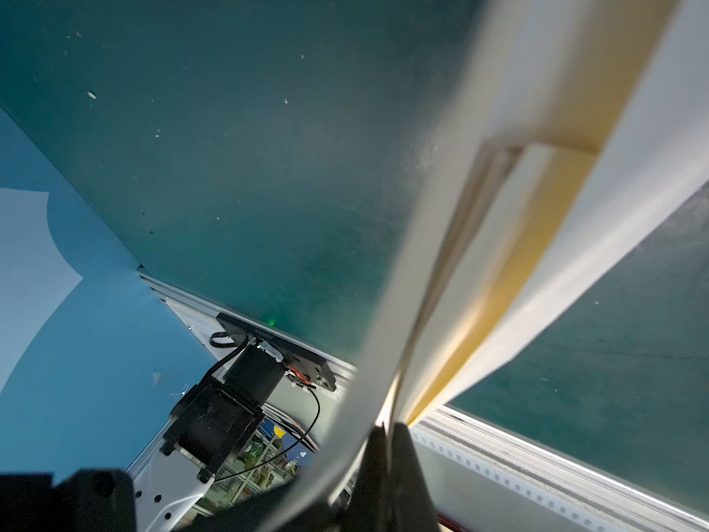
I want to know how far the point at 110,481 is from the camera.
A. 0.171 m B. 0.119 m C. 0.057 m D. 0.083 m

B

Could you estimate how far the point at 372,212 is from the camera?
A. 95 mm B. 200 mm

B

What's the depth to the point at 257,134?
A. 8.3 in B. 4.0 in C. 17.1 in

A

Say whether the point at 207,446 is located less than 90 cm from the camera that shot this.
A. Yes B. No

A

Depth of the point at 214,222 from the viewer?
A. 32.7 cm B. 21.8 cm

A

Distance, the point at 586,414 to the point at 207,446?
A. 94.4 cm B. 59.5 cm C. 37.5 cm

C

